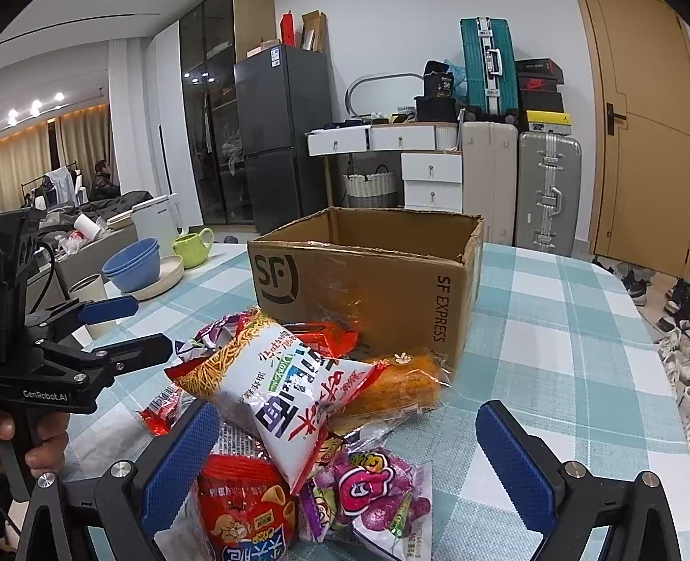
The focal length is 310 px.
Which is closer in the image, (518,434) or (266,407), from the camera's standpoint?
(518,434)

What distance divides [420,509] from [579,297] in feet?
1.336

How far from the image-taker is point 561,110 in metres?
1.472

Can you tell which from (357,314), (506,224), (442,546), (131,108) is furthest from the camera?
(131,108)

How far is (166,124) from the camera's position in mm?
3075

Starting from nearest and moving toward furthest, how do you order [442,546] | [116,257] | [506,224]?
[442,546]
[116,257]
[506,224]

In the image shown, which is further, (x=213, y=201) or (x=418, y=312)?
(x=213, y=201)

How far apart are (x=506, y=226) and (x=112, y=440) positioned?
2051mm

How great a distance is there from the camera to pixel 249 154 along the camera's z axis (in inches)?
103.10

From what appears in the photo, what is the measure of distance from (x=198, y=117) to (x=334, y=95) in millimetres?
1607

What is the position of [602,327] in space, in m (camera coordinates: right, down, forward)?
(0.335, 0.049, 0.304)

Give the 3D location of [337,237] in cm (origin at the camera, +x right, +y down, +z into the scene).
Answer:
(-1.0, -6.4, 46.0)

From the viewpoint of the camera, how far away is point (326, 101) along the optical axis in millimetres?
2545

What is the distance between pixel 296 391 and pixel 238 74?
10.152 feet

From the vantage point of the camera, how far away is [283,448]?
0.140 meters

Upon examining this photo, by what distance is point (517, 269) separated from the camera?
1.567ft

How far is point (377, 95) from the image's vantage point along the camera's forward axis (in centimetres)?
231.5

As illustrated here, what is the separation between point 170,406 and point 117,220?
141.6cm

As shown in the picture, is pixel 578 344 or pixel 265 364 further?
pixel 578 344

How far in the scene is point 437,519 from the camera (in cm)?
14.6

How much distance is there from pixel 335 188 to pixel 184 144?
6.493 feet

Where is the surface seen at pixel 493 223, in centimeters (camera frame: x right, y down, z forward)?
(92.7, -38.0, 180.5)

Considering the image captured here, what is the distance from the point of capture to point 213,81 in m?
2.700
